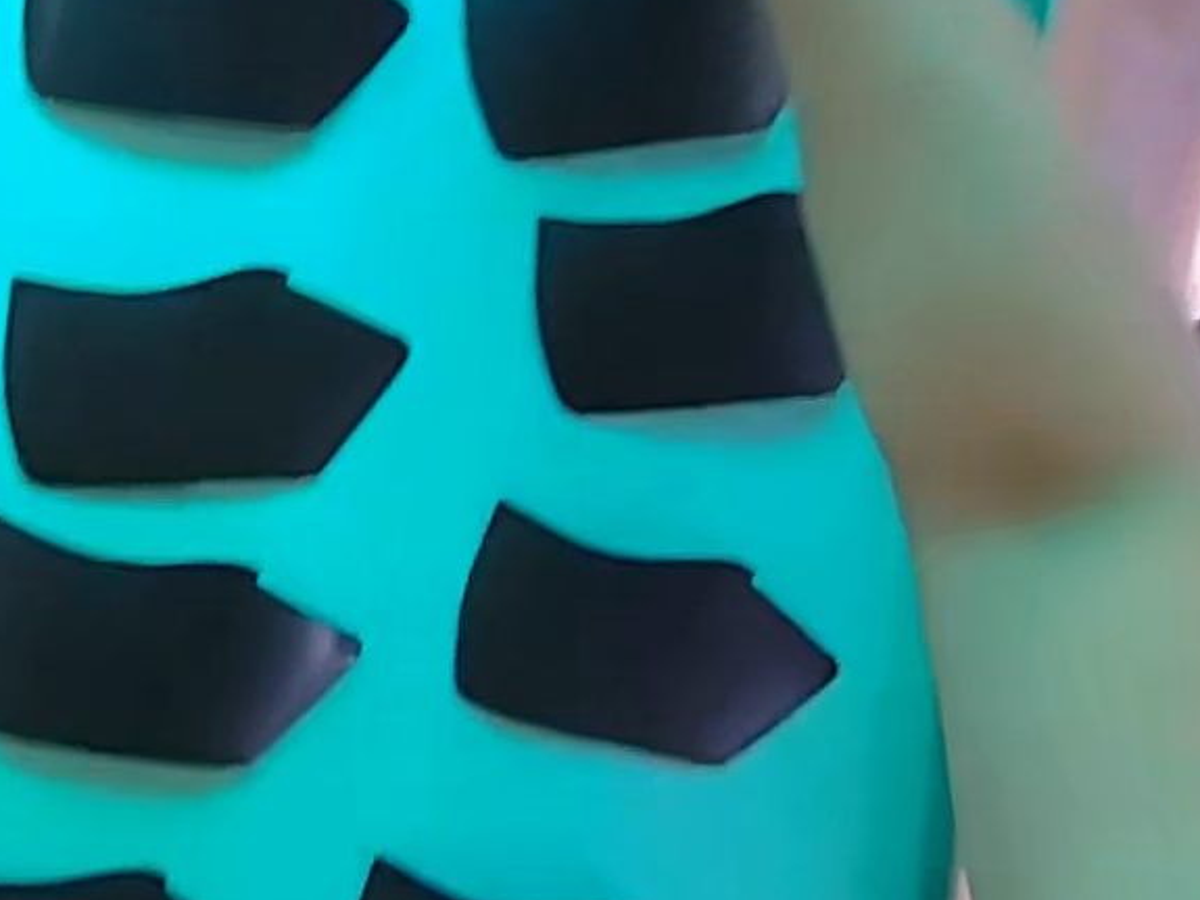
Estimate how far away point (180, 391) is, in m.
0.450
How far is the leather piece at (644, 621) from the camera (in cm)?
46.7
